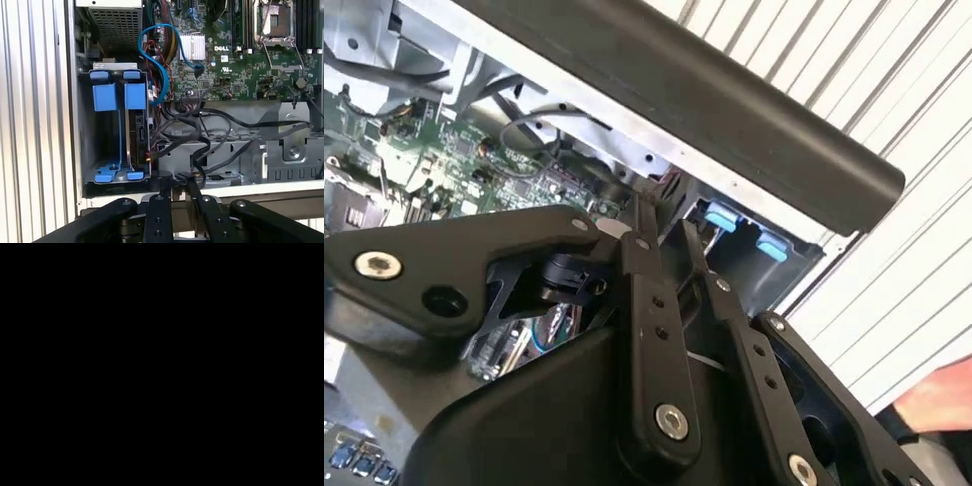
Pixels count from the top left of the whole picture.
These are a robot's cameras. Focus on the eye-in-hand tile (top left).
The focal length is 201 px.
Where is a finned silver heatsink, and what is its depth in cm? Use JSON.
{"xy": [192, 46], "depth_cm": 34.4}
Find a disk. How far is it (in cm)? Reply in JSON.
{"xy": [138, 132], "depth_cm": 21.0}
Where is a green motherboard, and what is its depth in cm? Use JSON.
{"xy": [238, 66], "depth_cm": 36.1}
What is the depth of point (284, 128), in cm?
28.6
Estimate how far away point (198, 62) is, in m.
0.352
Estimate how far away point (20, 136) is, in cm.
34.2
